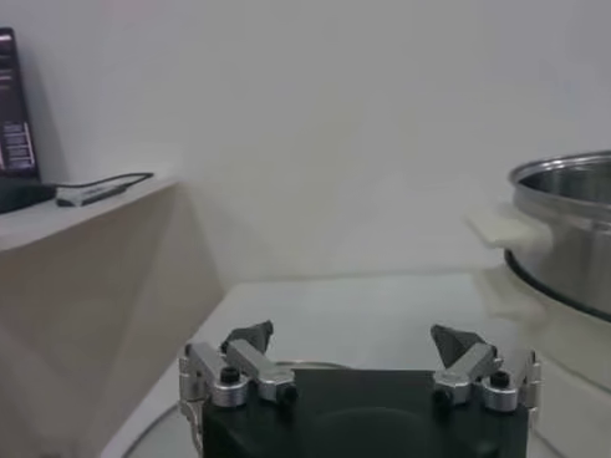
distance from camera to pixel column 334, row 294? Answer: roughly 0.661 m
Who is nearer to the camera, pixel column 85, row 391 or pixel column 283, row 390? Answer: pixel column 283, row 390
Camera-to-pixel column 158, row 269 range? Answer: roughly 0.799 m
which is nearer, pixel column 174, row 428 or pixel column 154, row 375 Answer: pixel column 174, row 428
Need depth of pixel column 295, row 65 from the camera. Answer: roughly 0.650 m
